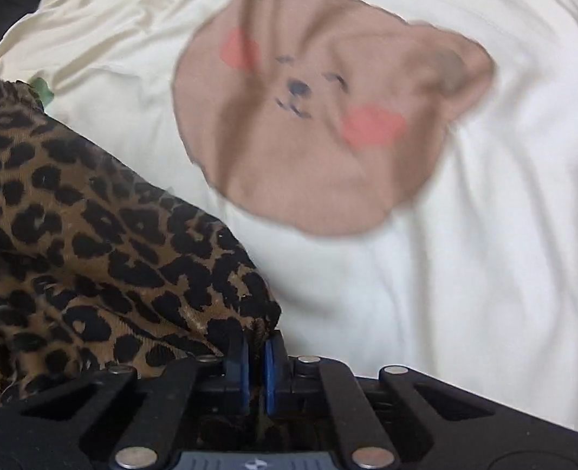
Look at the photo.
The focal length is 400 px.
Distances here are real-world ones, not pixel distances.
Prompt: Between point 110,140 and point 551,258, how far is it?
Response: approximately 288 mm

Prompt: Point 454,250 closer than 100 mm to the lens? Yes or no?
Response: no

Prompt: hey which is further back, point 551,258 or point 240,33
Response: point 240,33

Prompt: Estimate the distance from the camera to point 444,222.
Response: approximately 201 mm

